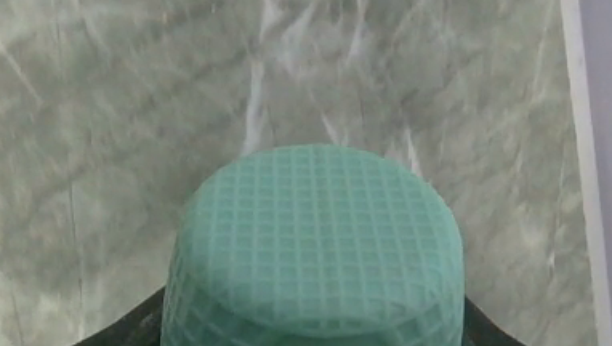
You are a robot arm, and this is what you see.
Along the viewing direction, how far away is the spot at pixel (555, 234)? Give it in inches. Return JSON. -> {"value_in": 8.7}
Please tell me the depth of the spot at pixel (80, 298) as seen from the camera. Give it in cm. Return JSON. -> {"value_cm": 16.5}
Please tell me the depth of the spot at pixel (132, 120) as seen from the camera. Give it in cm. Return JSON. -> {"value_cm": 16.0}
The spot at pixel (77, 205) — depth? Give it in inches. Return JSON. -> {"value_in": 6.3}
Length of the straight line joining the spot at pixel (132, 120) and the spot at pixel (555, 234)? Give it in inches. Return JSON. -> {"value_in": 5.5}
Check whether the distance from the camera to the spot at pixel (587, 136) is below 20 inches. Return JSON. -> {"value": true}
